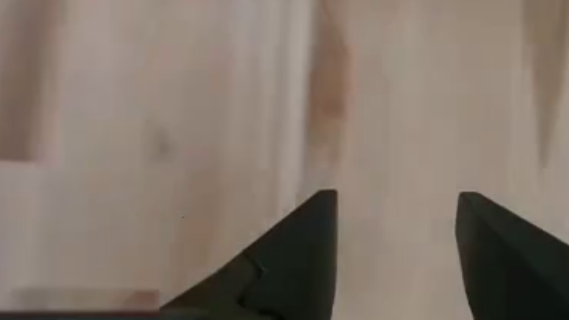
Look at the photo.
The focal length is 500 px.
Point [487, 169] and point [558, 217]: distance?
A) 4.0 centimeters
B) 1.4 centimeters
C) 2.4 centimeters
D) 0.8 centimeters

A

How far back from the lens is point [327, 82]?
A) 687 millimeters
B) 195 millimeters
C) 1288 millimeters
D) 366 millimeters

B

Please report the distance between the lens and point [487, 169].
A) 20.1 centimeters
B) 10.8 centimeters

A

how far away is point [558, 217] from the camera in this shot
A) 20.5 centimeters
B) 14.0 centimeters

A

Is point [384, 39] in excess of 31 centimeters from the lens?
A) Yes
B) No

B

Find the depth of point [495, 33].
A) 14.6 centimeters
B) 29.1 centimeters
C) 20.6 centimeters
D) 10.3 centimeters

C

